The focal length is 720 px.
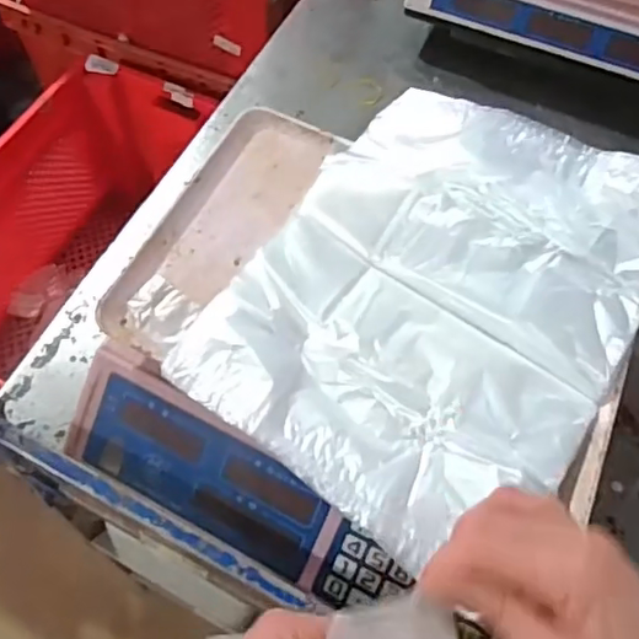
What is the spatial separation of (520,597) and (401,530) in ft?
0.344

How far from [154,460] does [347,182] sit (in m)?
0.244

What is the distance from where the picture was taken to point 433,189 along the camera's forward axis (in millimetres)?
506

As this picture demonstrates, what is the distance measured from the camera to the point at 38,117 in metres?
1.209

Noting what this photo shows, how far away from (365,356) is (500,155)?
0.569ft

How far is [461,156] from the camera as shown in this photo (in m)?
0.508

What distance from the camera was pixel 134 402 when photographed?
0.515 m

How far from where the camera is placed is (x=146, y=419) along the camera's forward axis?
0.516 m

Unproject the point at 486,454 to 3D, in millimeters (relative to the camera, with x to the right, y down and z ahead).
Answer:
(98, 77, 452)

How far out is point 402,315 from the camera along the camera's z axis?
0.493m

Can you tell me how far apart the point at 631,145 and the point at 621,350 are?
38.4 centimetres

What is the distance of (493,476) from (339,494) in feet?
0.312

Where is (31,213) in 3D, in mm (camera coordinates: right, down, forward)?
(-533, -201, 1272)

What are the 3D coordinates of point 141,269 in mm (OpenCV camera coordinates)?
(-128, -38, 503)

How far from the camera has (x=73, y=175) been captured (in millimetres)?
1309

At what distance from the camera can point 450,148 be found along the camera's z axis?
0.513m

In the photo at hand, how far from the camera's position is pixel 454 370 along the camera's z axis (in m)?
0.472
